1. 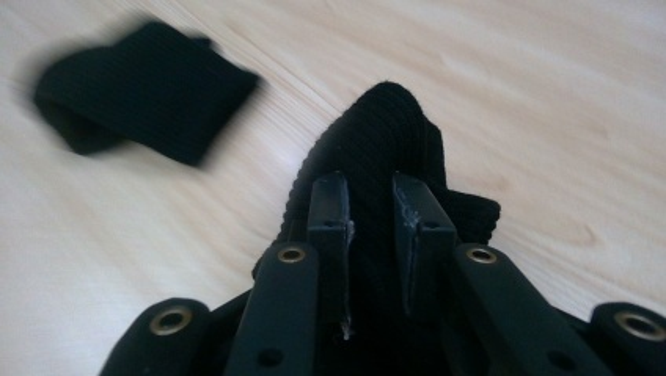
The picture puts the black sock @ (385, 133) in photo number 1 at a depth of 11 cm.
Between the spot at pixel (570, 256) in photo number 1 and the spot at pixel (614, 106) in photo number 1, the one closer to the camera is the spot at pixel (570, 256) in photo number 1.
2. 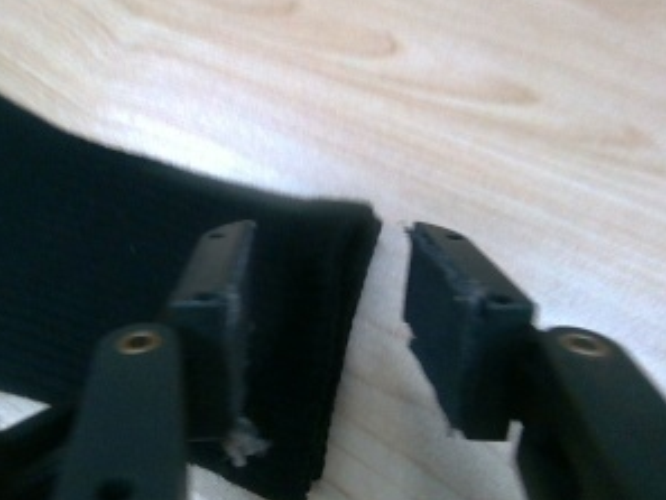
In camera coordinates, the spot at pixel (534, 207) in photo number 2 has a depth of 15 cm.
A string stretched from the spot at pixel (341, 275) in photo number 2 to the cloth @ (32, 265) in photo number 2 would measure 8 cm.
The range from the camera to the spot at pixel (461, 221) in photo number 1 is 13 cm.
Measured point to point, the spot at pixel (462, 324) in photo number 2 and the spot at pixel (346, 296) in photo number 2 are 4 cm apart.
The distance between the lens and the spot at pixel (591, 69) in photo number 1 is 21 cm.
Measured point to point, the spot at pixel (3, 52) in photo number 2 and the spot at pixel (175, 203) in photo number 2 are 11 cm apart.
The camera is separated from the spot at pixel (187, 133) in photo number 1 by 17 cm.
